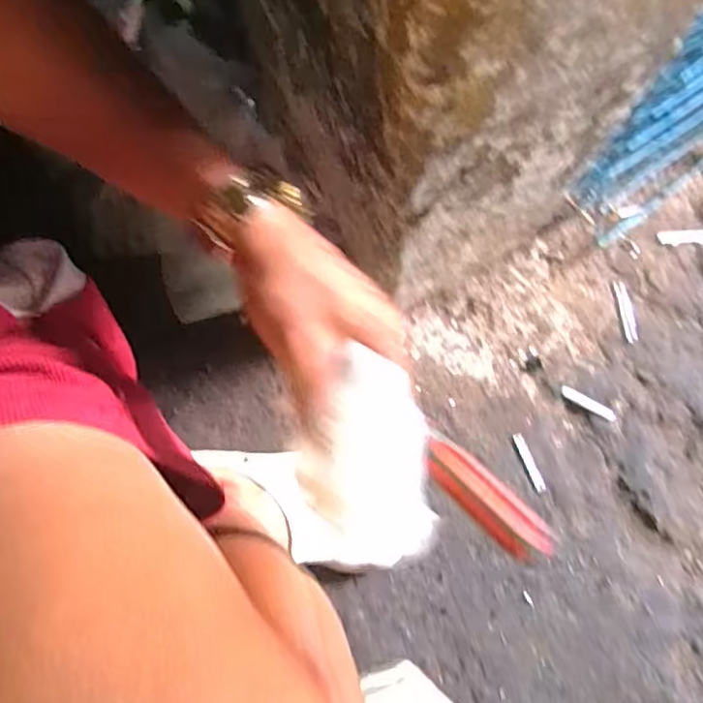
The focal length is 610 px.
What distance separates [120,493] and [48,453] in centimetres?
4.6

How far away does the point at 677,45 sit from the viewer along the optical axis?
39.5 centimetres

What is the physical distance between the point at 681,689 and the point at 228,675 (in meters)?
0.623

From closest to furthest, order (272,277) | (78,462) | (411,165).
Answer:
(78,462)
(272,277)
(411,165)

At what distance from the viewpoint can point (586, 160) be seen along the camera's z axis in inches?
20.87

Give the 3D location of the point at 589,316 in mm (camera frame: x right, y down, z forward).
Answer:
(267, -40, 690)

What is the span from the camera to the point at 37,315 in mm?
388

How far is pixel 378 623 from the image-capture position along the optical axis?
2.099ft

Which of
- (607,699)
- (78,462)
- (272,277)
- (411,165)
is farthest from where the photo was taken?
(607,699)

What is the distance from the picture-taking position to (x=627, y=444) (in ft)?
2.185

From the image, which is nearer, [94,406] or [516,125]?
[94,406]

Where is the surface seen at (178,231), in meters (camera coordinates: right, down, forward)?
(-0.191, -0.132, 0.679)

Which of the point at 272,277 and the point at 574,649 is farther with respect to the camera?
the point at 574,649

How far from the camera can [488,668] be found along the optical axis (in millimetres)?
632

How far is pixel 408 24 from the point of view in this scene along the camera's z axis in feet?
0.896

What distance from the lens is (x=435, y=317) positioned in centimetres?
68.9

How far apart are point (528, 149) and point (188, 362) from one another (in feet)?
1.421

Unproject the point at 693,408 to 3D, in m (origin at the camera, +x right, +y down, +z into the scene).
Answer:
(0.374, 0.062, 0.672)

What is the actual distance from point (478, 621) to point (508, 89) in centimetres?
52.4

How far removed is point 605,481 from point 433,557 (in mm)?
203

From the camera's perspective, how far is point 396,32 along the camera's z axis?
0.288m

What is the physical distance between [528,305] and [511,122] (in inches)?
13.57

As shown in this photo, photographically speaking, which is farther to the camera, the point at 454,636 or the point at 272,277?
the point at 454,636
